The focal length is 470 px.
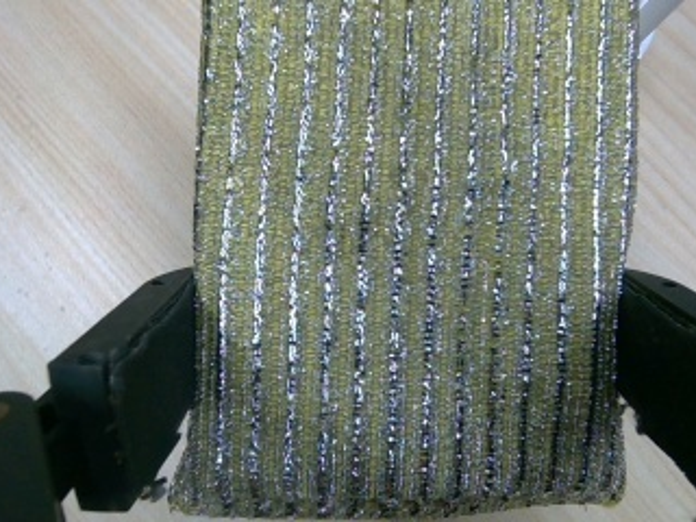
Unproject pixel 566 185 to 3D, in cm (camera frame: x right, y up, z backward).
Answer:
(3.9, 1.3, -8.2)

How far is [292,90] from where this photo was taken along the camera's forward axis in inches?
3.27

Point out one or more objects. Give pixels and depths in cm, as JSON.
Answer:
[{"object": "sponge", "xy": [409, 262], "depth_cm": 8.3}]

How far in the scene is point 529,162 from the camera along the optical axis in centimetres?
8.2

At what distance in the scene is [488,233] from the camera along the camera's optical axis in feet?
0.270

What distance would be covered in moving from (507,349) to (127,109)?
0.154 meters

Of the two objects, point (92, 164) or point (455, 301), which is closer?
point (455, 301)

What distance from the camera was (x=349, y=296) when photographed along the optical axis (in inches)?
3.26

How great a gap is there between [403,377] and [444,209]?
30mm

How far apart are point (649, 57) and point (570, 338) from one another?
158 mm

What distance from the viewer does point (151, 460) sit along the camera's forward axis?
0.071 metres

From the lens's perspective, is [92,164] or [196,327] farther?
[92,164]

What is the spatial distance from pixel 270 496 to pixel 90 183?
0.129m

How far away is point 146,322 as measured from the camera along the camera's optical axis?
7.1 centimetres

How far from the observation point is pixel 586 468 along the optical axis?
0.084m

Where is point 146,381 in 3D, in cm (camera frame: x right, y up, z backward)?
(-2.9, -1.7, -6.8)

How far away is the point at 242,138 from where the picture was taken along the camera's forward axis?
83 millimetres

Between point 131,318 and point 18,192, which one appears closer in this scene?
point 131,318
